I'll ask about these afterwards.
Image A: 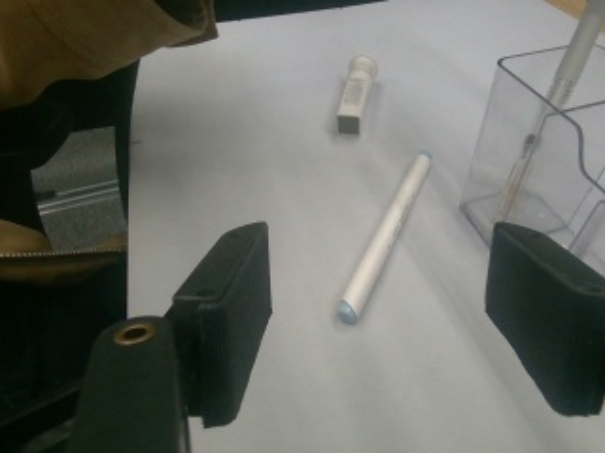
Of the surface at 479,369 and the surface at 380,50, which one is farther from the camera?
the surface at 380,50
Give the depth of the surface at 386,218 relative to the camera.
253 mm
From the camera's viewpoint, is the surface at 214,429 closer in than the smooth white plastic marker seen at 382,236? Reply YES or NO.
YES
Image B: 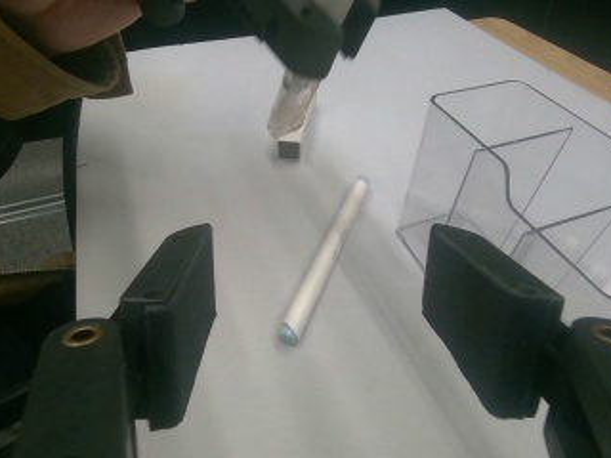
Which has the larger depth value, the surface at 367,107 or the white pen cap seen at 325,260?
the surface at 367,107
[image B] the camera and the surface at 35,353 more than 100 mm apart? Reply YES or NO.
YES
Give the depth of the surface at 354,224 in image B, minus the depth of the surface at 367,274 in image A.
73 mm
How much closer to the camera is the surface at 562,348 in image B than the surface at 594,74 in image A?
132 mm
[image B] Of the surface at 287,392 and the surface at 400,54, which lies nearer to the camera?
the surface at 287,392
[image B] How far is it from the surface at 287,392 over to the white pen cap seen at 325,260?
83 mm
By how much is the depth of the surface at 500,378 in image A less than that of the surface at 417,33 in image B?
350 mm
